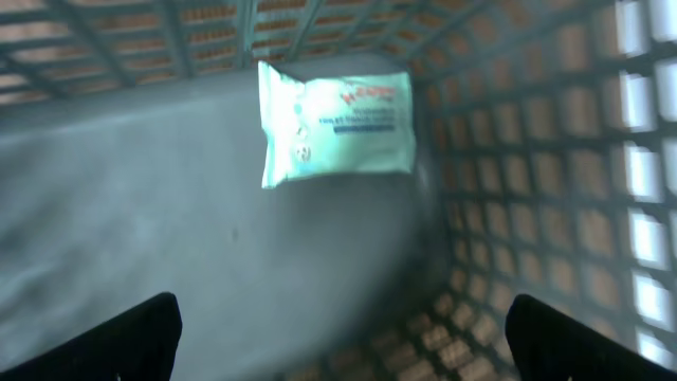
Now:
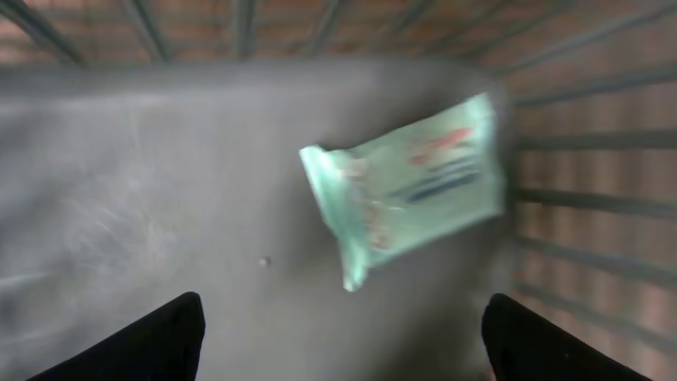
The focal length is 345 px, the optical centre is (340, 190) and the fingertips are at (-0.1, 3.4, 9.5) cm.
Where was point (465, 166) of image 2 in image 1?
[385, 117]
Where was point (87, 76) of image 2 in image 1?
[72, 107]
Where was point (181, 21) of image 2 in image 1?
[137, 59]
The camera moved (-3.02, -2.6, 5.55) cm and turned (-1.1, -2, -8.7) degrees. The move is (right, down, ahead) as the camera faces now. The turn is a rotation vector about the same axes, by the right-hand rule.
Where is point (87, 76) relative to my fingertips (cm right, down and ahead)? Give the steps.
Same point in image 1: (72, 107)
Lens distortion: small, but the shift is too small to rely on once the turn is undone
Estimated depth ≈ 16.0 cm
Right of the camera ≈ -11.9 cm
Down from the camera ≈ -5.4 cm
From the fingertips = (right, down, depth) − fingertips = (-11.9, -5.4, 16.0) − (-0.1, 3.4, 9.5) = (-11.8, -8.8, 6.5) cm
Between the fingers? no
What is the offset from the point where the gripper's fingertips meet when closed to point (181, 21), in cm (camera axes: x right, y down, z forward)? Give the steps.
Same point in image 1: (137, 59)
Lens distortion: small
With the camera's turn undone = (137, 59) rotated by (1.1, 2, 8.7) degrees = (173, 26)
Disparity in x = 173 − 181 = -8 px, too small to triangulate
Estimated depth ≈ 12.8 cm
Right of the camera ≈ -6.0 cm
Down from the camera ≈ -6.4 cm
From the fingertips = (right, down, depth) − fingertips = (-6.0, -6.4, 12.8) − (-0.1, 3.4, 9.5) = (-5.9, -9.8, 3.3) cm
Between the fingers? no
